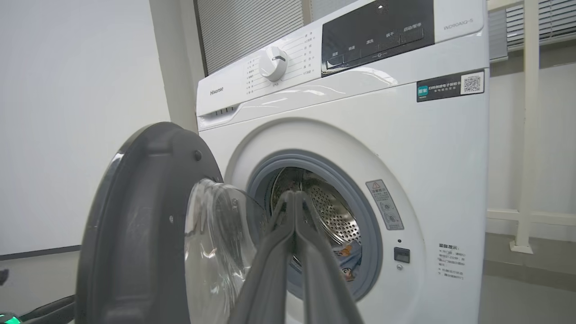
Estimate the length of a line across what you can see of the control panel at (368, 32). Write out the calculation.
True size ≈ 14.9 cm
Endpoints: (321, 46), (433, 13)
Size in the image = √((433 − 321)² + (46 − 13)²) = 117 px
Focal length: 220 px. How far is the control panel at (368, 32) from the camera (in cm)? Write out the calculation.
Depth = focal length × true size ÷ size in the image = 220 × 14.9 ÷ 117 = 28.0 cm
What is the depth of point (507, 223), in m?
0.853
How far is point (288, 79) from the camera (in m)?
0.388
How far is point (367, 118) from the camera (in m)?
0.315
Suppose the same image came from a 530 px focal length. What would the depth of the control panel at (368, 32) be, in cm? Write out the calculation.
Depth = focal length × true size ÷ size in the image = 530 × 14.9 ÷ 117 = 67.5 cm
